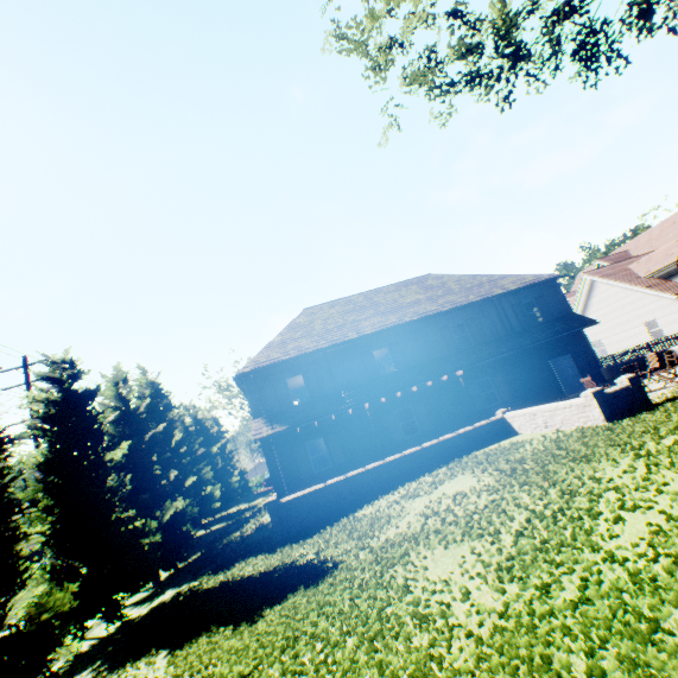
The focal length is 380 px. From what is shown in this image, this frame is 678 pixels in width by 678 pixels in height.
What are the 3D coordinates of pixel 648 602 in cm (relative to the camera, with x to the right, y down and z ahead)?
(287, 245, 353)

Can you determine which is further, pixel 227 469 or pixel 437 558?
pixel 227 469

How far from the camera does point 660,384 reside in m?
14.4

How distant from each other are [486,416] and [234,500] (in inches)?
952

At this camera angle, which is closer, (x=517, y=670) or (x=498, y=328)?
(x=517, y=670)

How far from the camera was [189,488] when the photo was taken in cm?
2467

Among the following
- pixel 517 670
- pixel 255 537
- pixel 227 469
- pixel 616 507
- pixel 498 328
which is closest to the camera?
pixel 517 670

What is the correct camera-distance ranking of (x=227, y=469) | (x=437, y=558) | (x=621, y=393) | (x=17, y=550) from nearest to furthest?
(x=437, y=558) < (x=17, y=550) < (x=621, y=393) < (x=227, y=469)

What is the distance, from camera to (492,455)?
41.5 feet

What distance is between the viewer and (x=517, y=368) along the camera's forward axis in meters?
22.1

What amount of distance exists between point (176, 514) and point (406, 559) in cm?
1626

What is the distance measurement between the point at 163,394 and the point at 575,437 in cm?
2410

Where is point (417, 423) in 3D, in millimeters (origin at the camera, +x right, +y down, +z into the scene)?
(4212, 4539, 20381)

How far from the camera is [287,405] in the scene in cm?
1981

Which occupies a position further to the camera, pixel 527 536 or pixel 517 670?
pixel 527 536

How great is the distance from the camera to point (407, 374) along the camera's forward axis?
67.6 feet

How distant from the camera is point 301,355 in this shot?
797 inches

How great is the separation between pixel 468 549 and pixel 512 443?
7896mm

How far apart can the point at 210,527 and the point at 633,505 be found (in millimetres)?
25083

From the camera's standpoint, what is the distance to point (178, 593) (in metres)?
14.3

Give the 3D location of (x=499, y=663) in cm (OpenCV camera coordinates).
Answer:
(154, 310, 365)

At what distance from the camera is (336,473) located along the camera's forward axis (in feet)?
62.8

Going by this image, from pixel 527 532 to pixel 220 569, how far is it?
1261 cm
